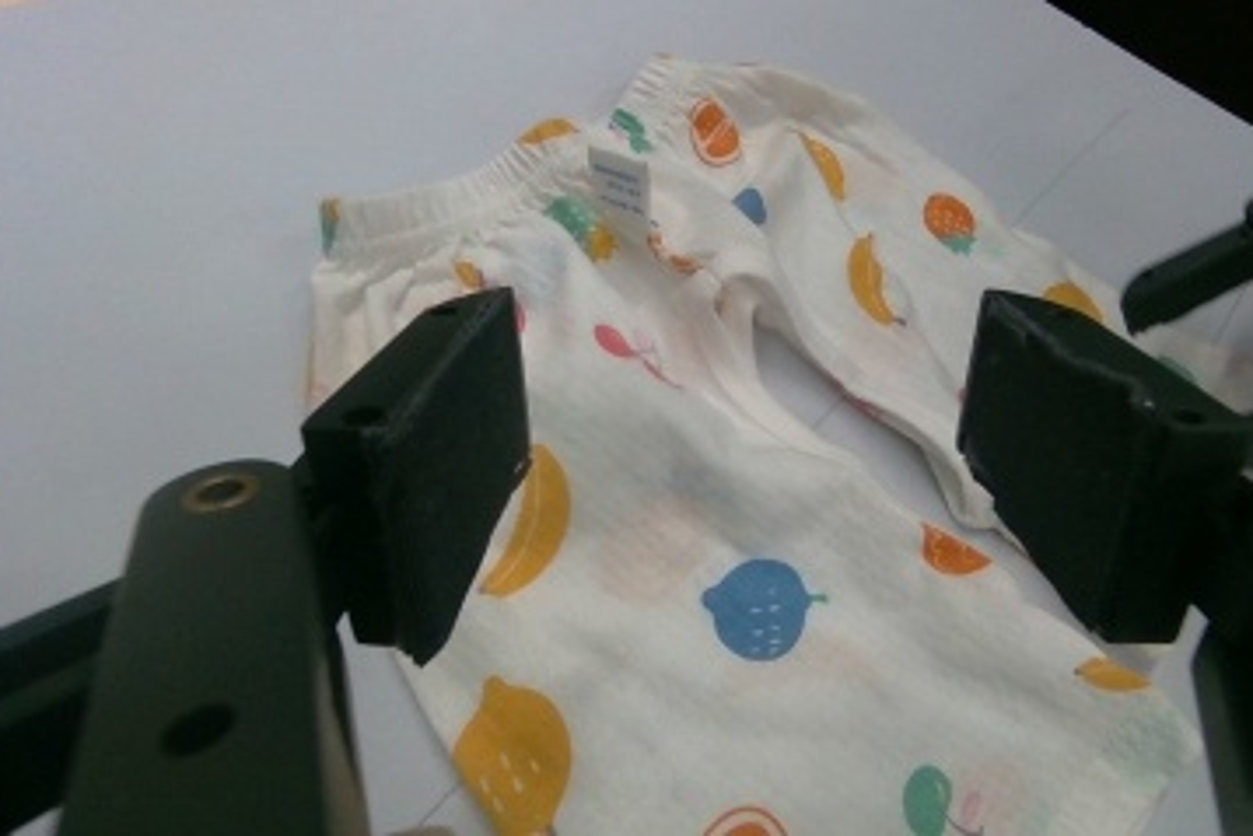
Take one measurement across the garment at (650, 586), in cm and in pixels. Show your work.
Real span ≈ 13.6 cm
Opposite edges: (453, 756), (822, 439)
Span in the image = √((822 - 453)² + (756 - 439)²) = 486 px
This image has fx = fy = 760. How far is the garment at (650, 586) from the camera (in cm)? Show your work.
Distance = focal length · real span / span in the image = 760 · 13.6 / 486 = 21.3 cm
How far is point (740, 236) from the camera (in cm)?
26.5
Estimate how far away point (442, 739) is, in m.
0.171
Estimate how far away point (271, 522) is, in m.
0.070
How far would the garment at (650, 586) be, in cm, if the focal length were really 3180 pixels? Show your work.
Distance = focal length · real span / span in the image = 3180 · 13.6 / 486 = 89.0 cm
